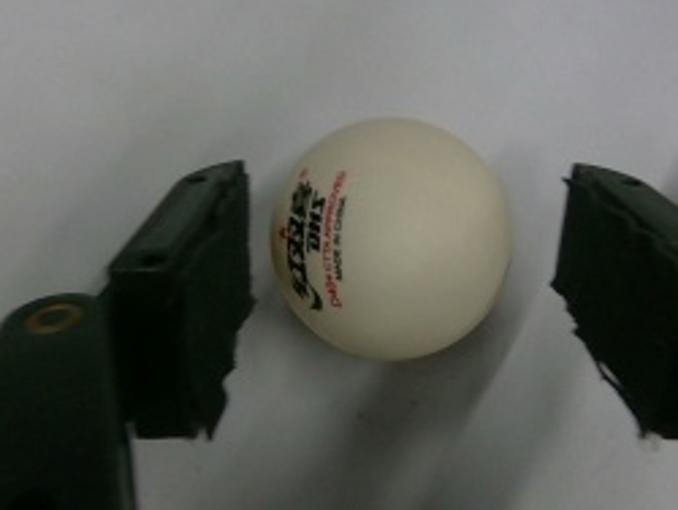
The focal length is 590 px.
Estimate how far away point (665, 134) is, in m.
0.131
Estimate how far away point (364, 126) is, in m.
0.092
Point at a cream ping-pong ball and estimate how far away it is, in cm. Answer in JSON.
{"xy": [389, 234], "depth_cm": 8.2}
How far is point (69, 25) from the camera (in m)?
0.133
